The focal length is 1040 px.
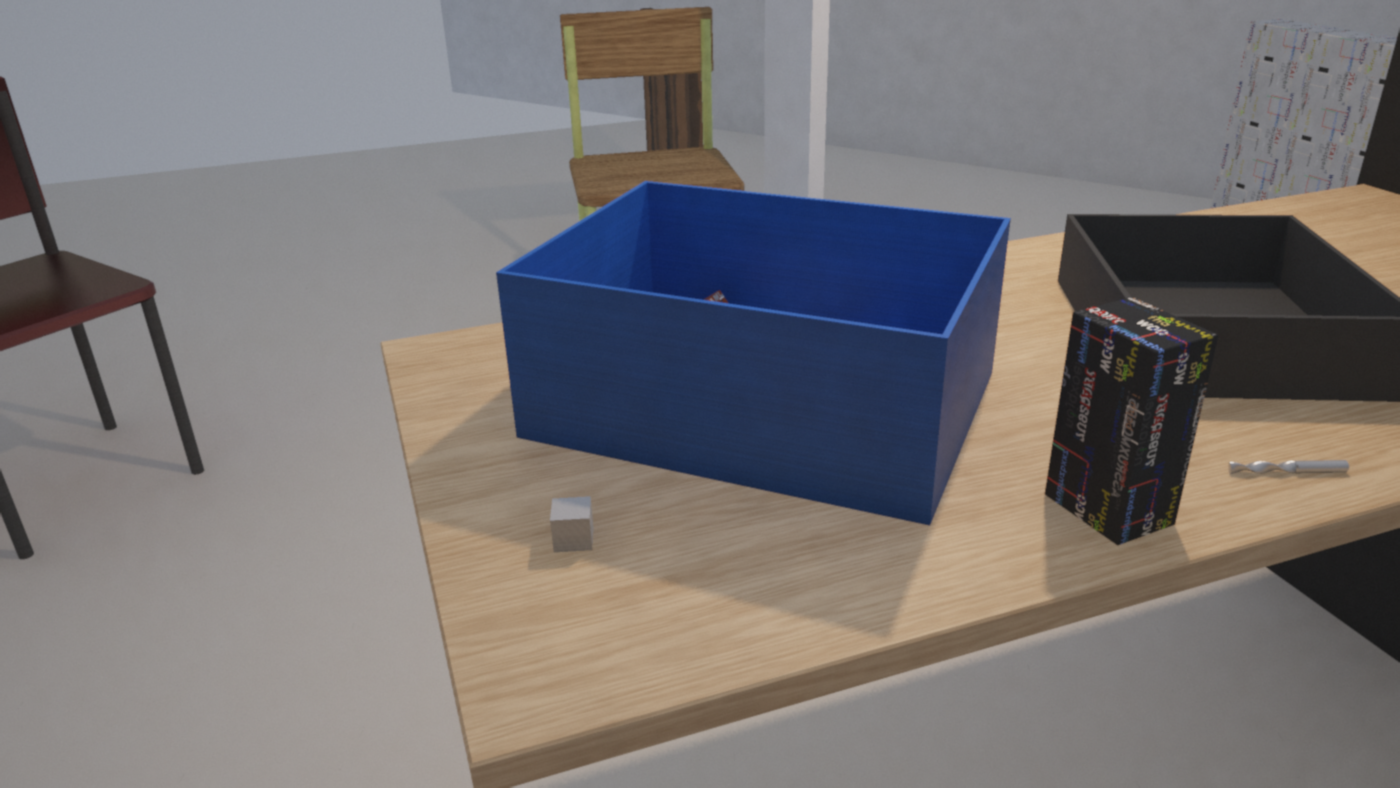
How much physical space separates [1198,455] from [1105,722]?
0.861 meters

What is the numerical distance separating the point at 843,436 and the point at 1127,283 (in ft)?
2.088

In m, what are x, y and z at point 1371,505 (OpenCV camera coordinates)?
(0.560, 0.093, 0.863)

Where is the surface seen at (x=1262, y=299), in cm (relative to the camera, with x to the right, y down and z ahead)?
(67.5, -11.3, 124.2)

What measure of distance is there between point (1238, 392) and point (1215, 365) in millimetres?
40

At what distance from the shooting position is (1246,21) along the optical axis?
3677 millimetres

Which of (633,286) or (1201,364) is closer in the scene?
(1201,364)

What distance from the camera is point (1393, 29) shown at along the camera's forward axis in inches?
135.66

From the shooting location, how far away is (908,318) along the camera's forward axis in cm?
110.1

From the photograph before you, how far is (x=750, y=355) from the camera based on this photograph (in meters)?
0.850

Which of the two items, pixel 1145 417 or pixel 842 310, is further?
pixel 842 310

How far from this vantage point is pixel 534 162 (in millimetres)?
4688

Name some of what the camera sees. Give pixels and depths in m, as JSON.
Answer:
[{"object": "cube", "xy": [571, 524], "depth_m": 0.822}]

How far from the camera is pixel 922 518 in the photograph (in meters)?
0.853

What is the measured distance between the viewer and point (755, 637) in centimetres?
73.8

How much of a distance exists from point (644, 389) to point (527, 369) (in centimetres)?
12.0

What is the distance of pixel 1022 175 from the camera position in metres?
4.315

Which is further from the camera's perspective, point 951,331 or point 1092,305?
point 1092,305
